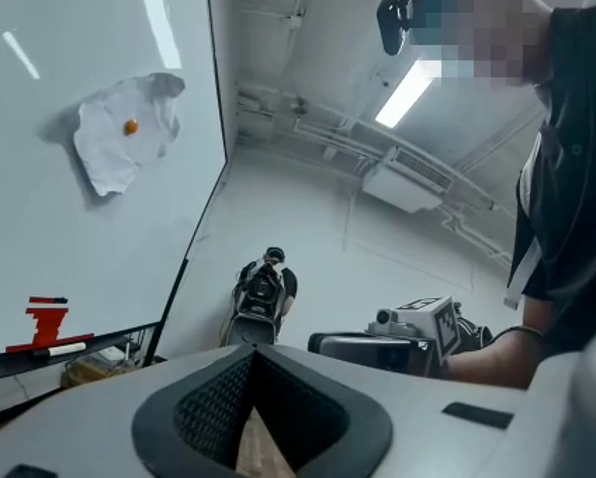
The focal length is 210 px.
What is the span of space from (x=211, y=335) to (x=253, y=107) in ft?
8.628

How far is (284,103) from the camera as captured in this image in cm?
205.6

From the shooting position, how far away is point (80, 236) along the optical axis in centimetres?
26.3

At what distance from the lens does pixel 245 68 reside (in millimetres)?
1725

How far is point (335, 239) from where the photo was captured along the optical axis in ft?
9.038

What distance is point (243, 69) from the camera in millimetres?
1736

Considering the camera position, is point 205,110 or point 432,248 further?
point 432,248

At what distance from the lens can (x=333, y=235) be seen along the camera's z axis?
2764 mm

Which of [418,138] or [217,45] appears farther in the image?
[418,138]

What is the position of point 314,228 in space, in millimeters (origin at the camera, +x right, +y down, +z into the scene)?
(206, -133, 2718)

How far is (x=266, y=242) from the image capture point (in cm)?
251.2

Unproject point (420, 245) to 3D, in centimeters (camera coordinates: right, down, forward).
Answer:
(186.0, 9.2, 312.0)

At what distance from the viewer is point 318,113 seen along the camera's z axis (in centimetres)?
220.9

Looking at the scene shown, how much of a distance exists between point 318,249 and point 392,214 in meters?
1.317

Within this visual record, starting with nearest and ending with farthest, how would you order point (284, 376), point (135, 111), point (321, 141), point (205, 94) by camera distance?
point (284, 376) < point (135, 111) < point (205, 94) < point (321, 141)

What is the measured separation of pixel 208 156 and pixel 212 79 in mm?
308

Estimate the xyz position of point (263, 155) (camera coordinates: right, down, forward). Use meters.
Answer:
(-0.447, -1.163, 2.802)

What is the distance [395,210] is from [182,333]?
3.304 meters

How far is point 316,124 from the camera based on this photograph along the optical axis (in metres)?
2.351

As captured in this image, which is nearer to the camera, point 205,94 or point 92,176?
point 92,176

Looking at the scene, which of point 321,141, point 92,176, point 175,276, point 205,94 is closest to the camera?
point 92,176

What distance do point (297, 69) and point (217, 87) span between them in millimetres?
1588

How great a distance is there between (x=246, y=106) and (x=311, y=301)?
2382 millimetres
